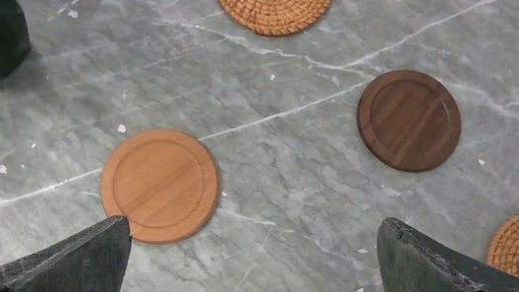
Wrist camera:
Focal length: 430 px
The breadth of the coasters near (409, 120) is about 9.0 cm.
